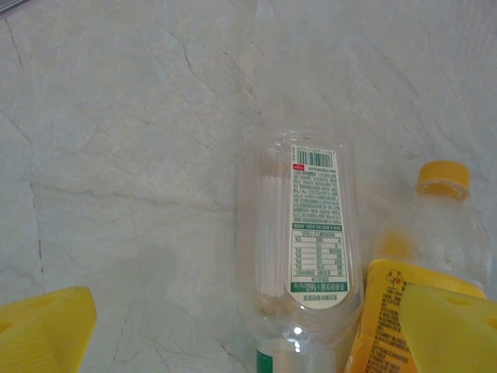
Which way should the wrist camera pan, right or left, to push the yellow cap at (x=453, y=174) out of the image soonest? Left.
Pushed sideways the short way to the frame's border, which border does the yellow cap at (x=453, y=174) hit, left or right? Right.
